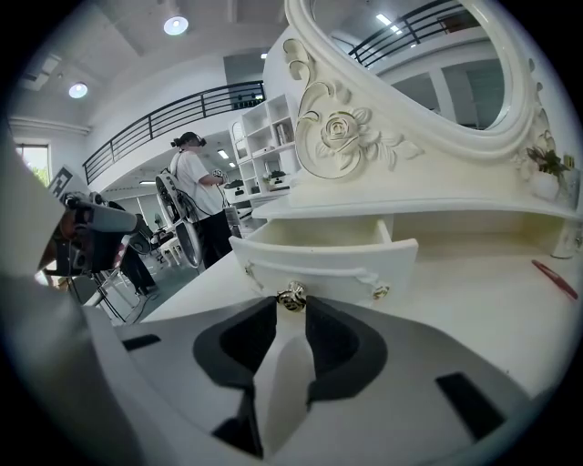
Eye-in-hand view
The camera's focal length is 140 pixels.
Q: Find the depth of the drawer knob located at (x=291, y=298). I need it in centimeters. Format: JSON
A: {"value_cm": 10.8}
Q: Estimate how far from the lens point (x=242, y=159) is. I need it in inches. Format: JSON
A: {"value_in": 70.9}
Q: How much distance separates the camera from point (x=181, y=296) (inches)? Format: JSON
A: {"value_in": 6.9}
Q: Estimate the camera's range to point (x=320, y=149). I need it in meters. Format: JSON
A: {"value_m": 0.223}
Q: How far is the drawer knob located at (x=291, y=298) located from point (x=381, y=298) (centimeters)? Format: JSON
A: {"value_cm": 7.2}
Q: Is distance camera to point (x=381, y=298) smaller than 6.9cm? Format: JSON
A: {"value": false}
